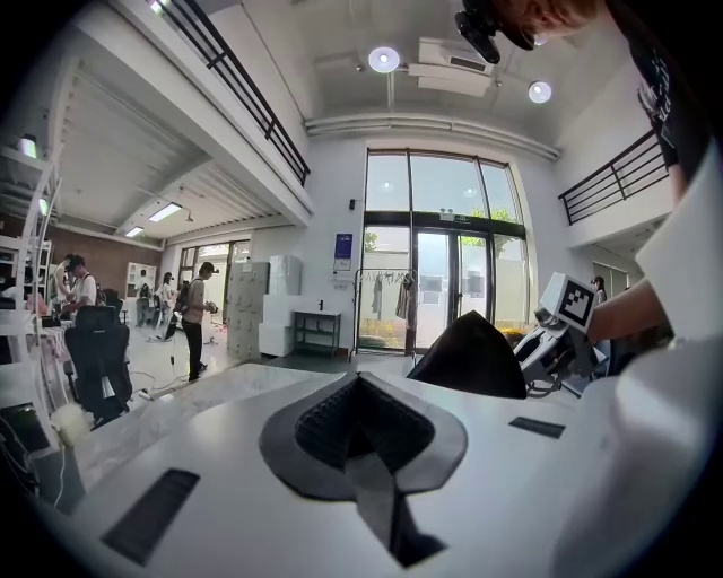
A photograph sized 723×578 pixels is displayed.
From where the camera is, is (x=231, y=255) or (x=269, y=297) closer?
(x=269, y=297)

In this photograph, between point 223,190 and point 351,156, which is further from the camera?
point 351,156

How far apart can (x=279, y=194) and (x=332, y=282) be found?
1.639 meters

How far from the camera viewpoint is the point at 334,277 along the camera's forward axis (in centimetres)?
297.5

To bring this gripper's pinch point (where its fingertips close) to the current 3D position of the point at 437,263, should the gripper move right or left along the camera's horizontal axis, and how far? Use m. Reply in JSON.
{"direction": "right", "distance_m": 1.498}

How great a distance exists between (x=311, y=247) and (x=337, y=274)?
733 mm

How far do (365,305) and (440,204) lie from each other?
8.161 ft

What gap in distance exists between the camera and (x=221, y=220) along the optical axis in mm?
3162

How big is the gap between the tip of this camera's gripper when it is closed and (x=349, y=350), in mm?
2945

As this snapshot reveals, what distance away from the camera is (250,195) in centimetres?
236.3

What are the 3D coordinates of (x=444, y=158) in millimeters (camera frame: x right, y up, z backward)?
(1969, 2968, -3038)

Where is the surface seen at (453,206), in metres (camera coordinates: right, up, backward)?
(1.938, 1.691, -2.965)

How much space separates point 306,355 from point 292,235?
225.7cm

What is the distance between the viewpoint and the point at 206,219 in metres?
2.976

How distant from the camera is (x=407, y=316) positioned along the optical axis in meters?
2.721

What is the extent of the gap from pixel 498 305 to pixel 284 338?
3950 millimetres

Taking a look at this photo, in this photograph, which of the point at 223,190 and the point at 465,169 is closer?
the point at 223,190

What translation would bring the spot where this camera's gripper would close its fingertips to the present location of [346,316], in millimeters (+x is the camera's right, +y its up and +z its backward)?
(-198, -413, -2812)

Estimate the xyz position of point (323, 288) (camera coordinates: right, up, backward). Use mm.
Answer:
(-597, 25, -2996)

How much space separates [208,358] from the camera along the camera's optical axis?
7.589 feet

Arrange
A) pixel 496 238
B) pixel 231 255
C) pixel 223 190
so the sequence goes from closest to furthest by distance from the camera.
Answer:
pixel 223 190 < pixel 496 238 < pixel 231 255

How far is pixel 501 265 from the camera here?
2789 mm

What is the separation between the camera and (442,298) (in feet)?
9.712

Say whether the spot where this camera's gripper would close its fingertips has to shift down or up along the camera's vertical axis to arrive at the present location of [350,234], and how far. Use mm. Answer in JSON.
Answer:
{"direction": "up", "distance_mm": 1055}

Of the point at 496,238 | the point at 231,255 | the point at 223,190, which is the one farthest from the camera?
the point at 231,255

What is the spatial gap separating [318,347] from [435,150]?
4849 millimetres

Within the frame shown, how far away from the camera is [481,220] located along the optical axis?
2.823 m
